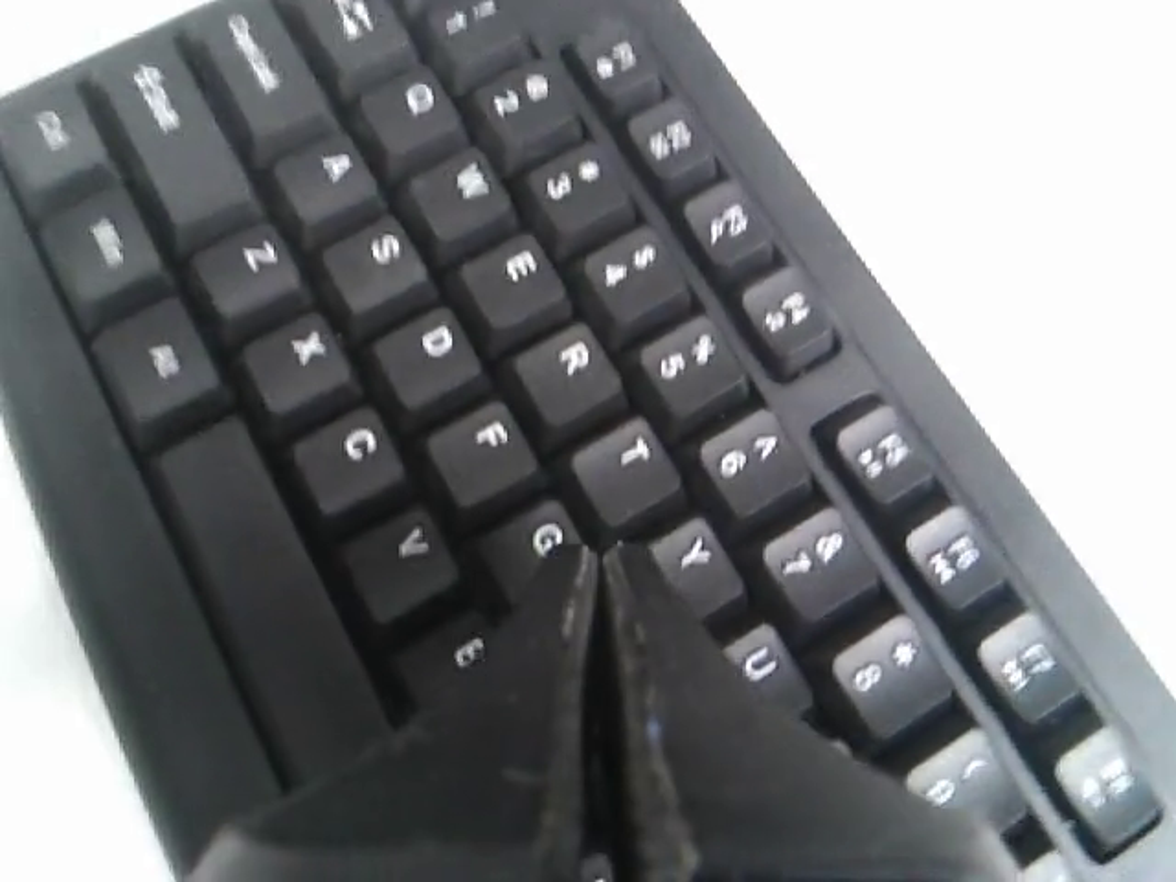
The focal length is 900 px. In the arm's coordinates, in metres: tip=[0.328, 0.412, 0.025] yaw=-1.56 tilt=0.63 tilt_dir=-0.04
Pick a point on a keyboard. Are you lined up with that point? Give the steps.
Keyboard: at (407, 298)
Going straight down, the gripper lands at: (588, 658)
Offset right in the image ≈ -0.032 m
Offset up in the image ≈ 0.058 m
Image right, in the arm's axes = (cos(yaw), sin(yaw)) = (cos(-1.56), sin(-1.56)) = (0.011, -1.000)
Image up, in the arm's axes = (-sin(yaw), cos(yaw)) = (1.000, 0.011)
Move = offset right × image right + offset up × image up = -0.032 × (0.011, -1.000) + 0.058 × (1.000, 0.011) = (0.058, 0.033) m
Goal = tip + move = (0.328, 0.412) + (0.058, 0.033) = (0.386, 0.445) m
Distance to move = √(0.058² + 0.033²) = 0.067 m
Lined up (within 0.02 m)? 0.067 ≥ 0.02, so no
